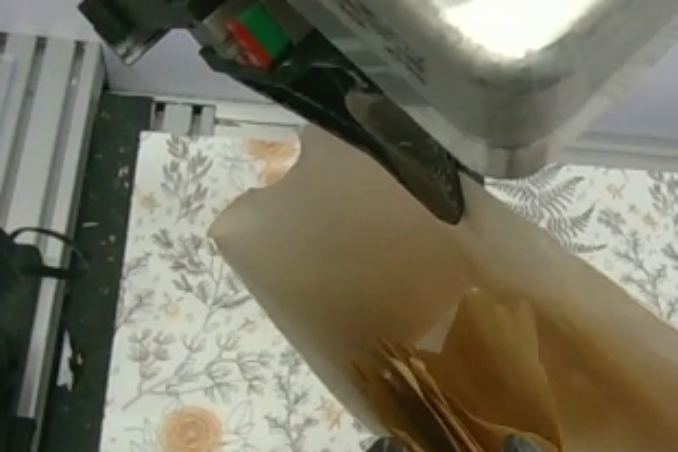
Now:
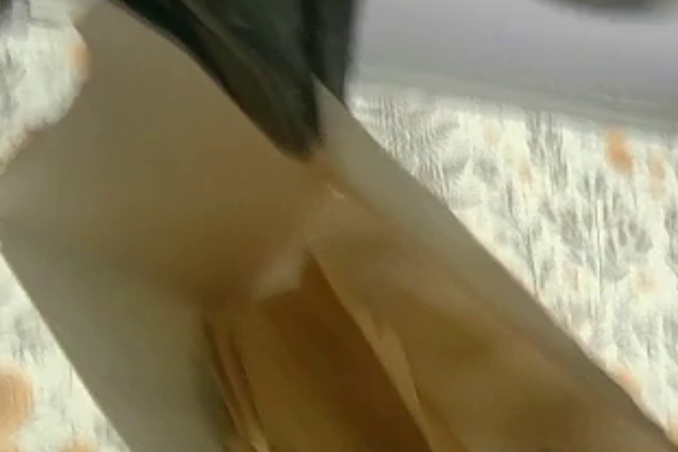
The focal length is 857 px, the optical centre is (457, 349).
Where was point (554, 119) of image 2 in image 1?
[676, 166]
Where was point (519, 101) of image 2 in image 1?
[641, 152]
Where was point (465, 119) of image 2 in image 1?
[590, 172]
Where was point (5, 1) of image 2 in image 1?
[196, 108]
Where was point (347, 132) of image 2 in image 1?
moved
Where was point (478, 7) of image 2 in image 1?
hidden
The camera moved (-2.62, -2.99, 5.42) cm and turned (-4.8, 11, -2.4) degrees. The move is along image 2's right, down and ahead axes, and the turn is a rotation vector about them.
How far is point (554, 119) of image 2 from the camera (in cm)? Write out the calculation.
In image 1: (676, 166)
Lens distortion: small
With the camera's turn undone = (676, 166) rotated by (4.8, -11, 2.4) degrees = (518, 102)
Parallax in x = 518 - 554 = -36 px
Pixels from centre = 518 - 457 = 61 px
Depth = (focal length · move right - pixels from centre · move ahead) / parallax = (857 · (-2.62) - 61 · 5.42) / (-36) = (-2245.34 - 330.62) / (-36) = -2575.96 / (-36) = 71.6 cm
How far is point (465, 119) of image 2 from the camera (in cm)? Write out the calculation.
In image 1: (590, 172)
Lens distortion: small
With the camera's turn undone = (590, 172) rotated by (4.8, -11, 2.4) degrees = (434, 100)
Parallax in x = 434 - 465 = -31 px
Pixels from centre = 434 - 457 = -23 px
Depth = (focal length · move right - pixels from centre · move ahead) / parallax = (857 · (-2.62) - (-23) · 5.42) / (-31) = (-2245.34 - (-124.66)) / (-31) = -2120.68 / (-31) = 68.4 cm
